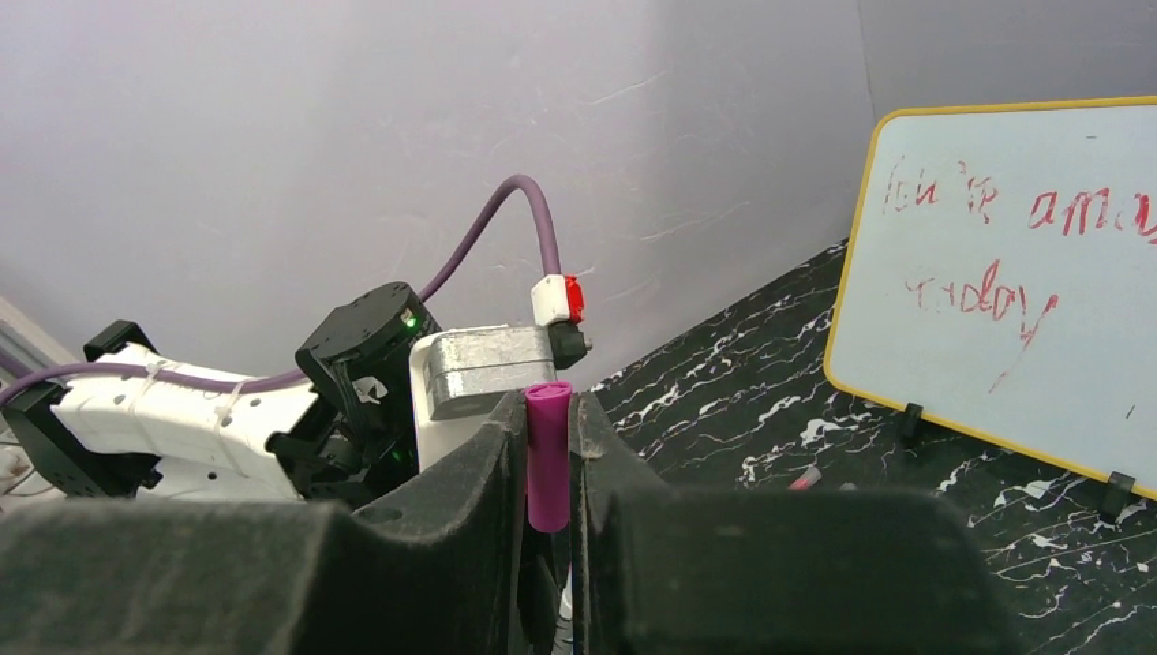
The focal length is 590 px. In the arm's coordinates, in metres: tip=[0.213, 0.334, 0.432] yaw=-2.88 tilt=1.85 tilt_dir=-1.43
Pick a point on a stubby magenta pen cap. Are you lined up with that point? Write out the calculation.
Stubby magenta pen cap: pixel (550, 457)
Going straight down, the gripper lands: below the picture
Error right in the picture ~ 0.000 m
Error up in the picture ~ -0.016 m, after correcting for the viewing angle (in raw pixels, the point is above the landing spot)
Picture right, in the arm's axes = (cos(yaw), sin(yaw)) = (cos(-2.88), sin(-2.88)) = (-0.966, -0.259)
Picture up, in the arm's axes = (-sin(yaw), cos(yaw)) = (0.259, -0.966)
Move = error right * picture right + error up * picture up = 0.000 * (-0.966, -0.259) + (-0.016) * (0.259, -0.966) = (-0.004, 0.015) m
Target = tip + move = (0.213, 0.334) + (-0.004, 0.015) = (0.209, 0.349) m
Distance to move = sqrt((-0.004)**2 + 0.015**2) = 0.016 m
Lined up (within 0.02 m)? 0.016 < 0.02, so yes
